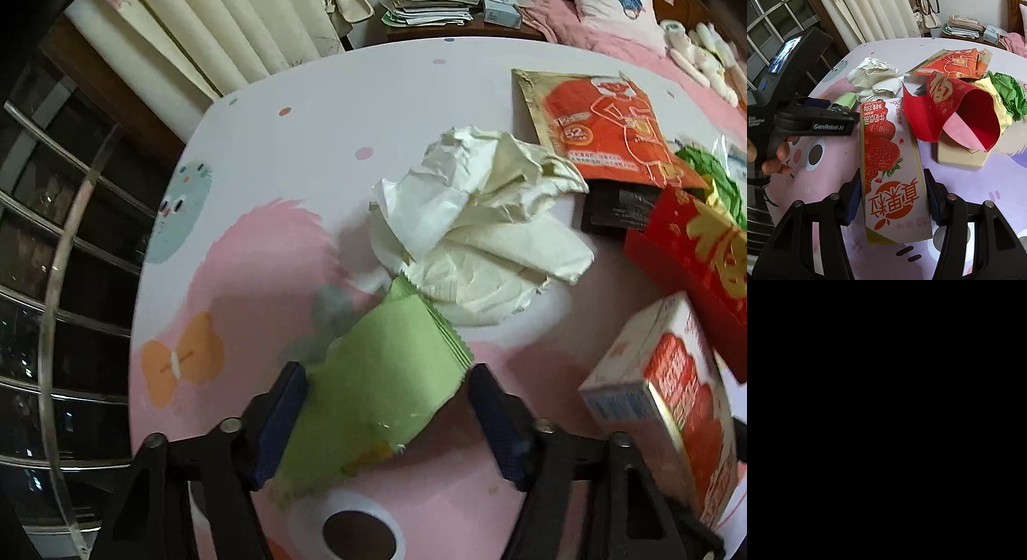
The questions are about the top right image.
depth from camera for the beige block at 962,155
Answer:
about 10.9cm
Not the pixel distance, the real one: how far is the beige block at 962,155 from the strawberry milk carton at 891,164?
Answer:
about 6.6cm
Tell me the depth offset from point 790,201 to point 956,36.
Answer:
about 41.2cm
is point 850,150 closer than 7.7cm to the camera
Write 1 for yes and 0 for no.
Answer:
0
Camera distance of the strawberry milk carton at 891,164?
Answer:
about 10.9cm
